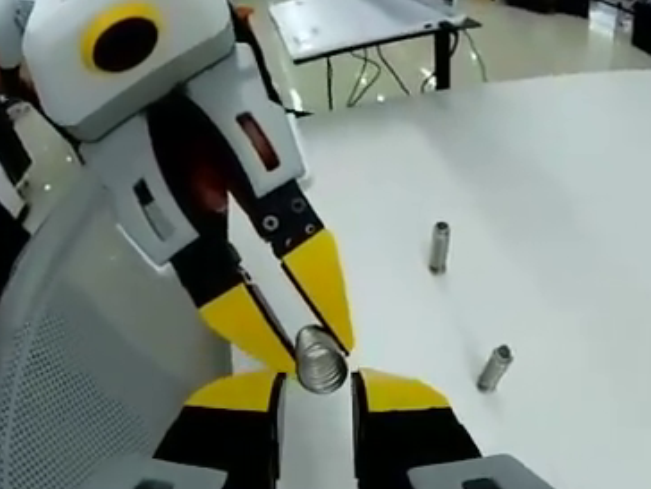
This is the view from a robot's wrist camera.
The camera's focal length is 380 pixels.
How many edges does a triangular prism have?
A triangular prism has nine edges.
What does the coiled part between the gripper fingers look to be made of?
Shiny metal, probably steel wire.
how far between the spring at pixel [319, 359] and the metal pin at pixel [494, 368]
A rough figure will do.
Approx. 17 centimeters
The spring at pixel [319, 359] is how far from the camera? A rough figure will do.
Approx. 13 centimeters
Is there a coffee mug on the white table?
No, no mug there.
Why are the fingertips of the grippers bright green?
They're actually yellow, not green.
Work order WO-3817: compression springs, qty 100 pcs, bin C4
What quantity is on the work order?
100 pcs
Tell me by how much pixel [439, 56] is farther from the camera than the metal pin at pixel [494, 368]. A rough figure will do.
Approx. 46 centimeters
